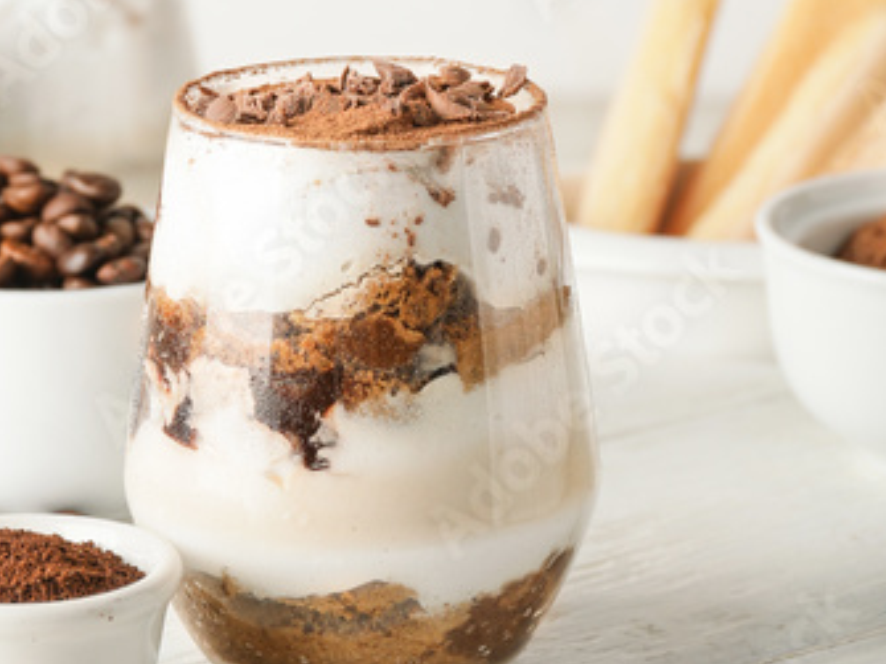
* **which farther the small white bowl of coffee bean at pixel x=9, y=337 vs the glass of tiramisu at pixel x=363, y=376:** The small white bowl of coffee bean.
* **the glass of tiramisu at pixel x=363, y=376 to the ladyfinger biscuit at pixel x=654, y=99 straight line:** 20.9 centimetres.
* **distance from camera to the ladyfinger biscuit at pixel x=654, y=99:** 72.3 centimetres.
